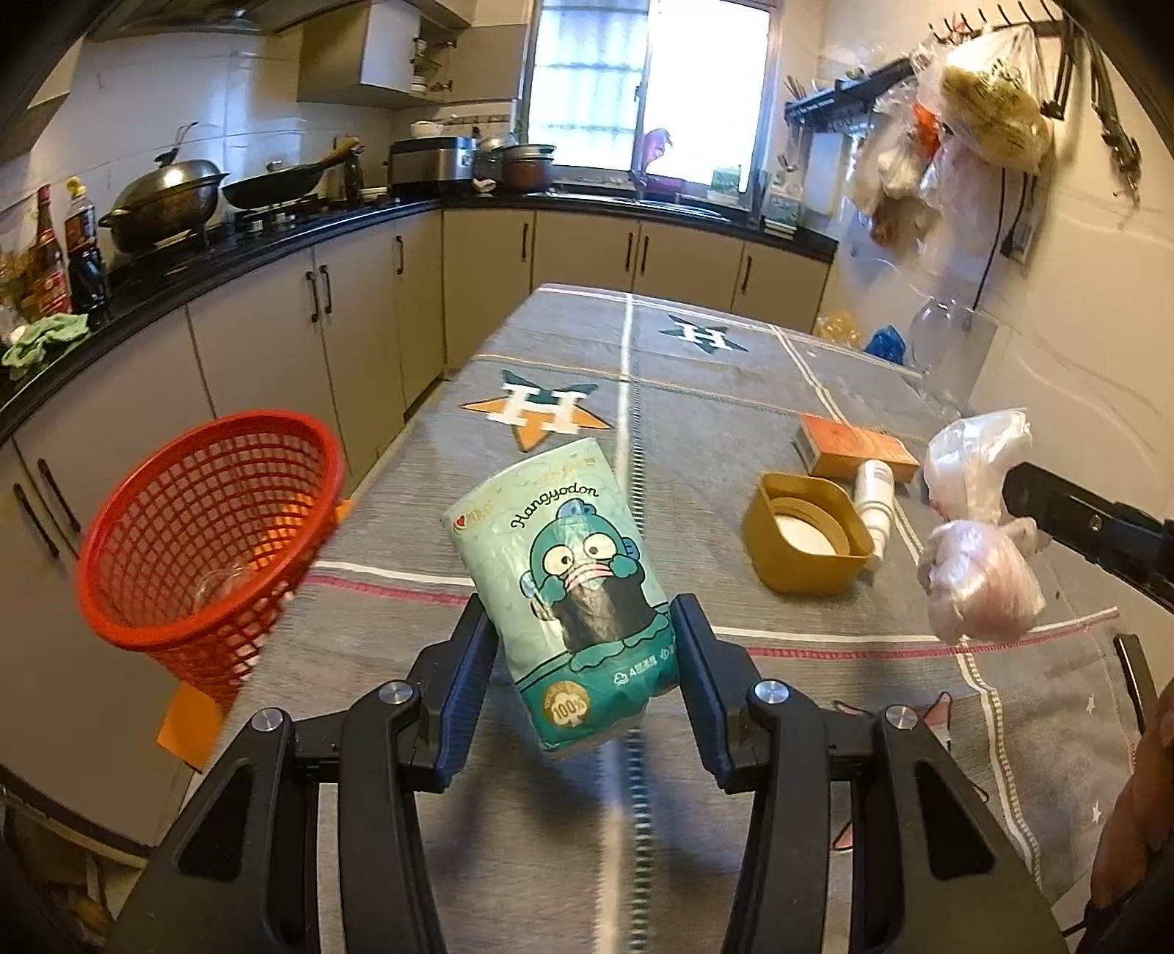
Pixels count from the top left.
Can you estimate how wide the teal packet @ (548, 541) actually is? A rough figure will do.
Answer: 4 centimeters
